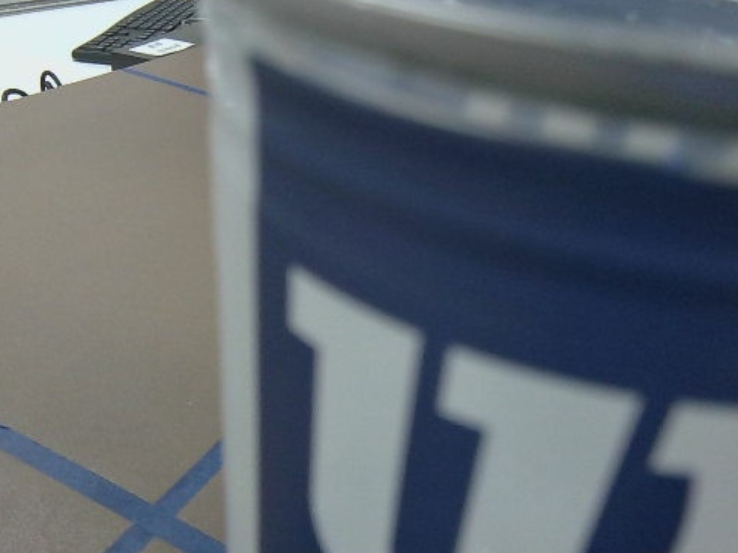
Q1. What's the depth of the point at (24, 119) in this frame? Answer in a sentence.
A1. That's 0.564 metres.

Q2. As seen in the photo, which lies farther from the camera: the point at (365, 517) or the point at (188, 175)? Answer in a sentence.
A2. The more distant is the point at (188, 175).

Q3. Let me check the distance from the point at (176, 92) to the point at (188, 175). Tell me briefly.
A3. About 0.186 metres.

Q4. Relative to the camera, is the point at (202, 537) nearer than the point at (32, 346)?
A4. yes

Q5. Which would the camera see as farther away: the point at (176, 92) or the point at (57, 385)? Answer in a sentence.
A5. The more distant is the point at (176, 92).

